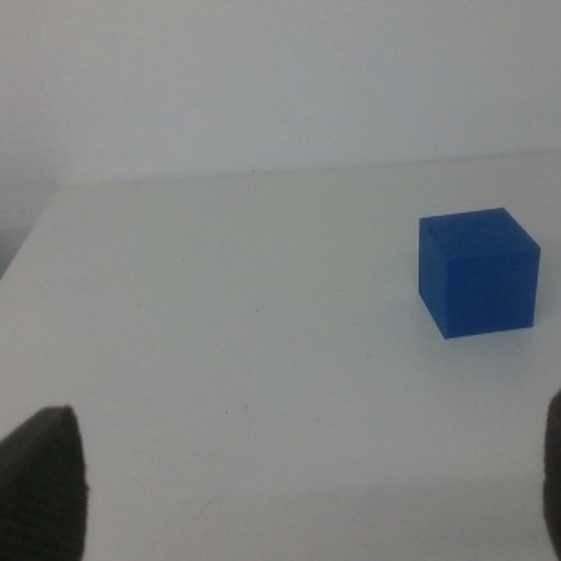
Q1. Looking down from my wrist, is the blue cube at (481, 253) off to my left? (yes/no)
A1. no

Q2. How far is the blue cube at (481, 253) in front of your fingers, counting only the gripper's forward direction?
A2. I'd say 10.5 in.

